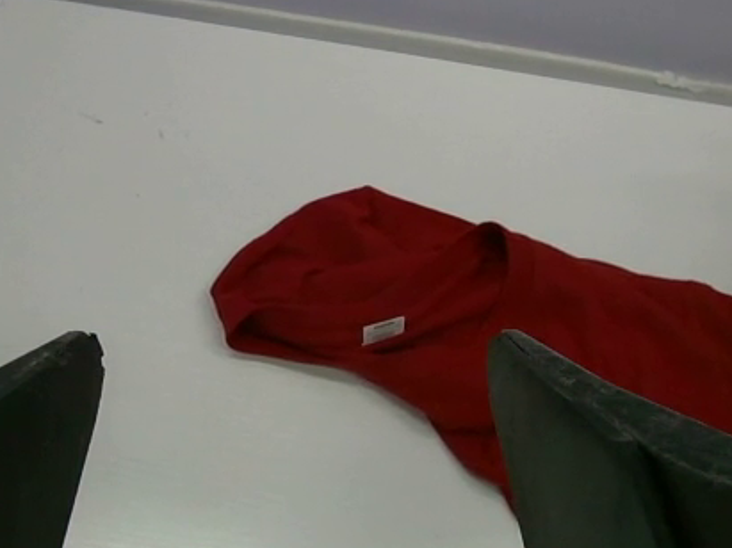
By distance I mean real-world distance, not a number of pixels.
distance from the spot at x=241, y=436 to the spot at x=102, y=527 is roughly 89 mm
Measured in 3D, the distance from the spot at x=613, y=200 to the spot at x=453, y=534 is 285 mm.
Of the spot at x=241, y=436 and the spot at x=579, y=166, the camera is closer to the spot at x=241, y=436.
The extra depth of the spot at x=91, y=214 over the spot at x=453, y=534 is 85 mm.
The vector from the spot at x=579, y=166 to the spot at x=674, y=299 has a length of 132 mm.
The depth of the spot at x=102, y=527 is 365 mm.
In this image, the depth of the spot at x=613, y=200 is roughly 537 mm.
